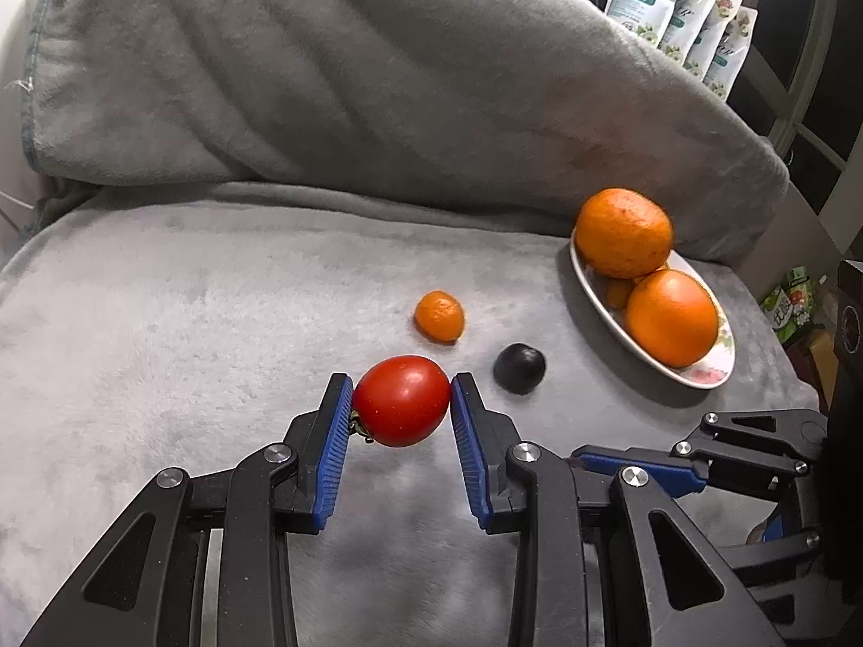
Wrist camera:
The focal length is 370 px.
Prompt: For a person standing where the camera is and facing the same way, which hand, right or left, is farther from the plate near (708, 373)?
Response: left

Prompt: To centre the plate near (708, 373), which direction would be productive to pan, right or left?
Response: right

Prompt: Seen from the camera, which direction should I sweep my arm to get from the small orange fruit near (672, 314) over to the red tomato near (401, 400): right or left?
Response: left

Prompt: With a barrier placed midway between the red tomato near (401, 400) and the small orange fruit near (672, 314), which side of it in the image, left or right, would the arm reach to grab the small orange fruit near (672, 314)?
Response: right

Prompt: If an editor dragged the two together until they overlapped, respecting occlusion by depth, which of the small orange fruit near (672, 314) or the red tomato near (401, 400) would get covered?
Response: the small orange fruit

